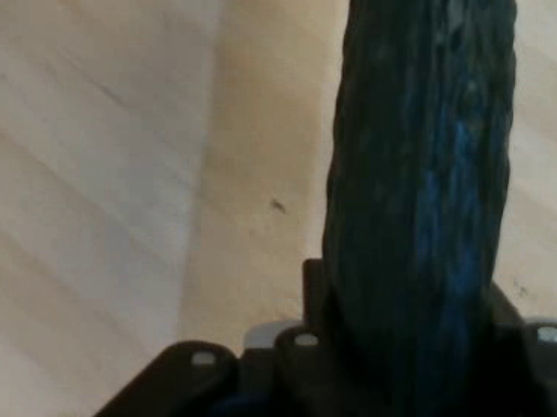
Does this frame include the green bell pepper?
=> nope
What's the camera's distance to the surface at 415,152?
=> 142 millimetres
Where in the image do you see a cucumber, and how far from the camera (in millimetres)?
=> 428,95, 142 millimetres
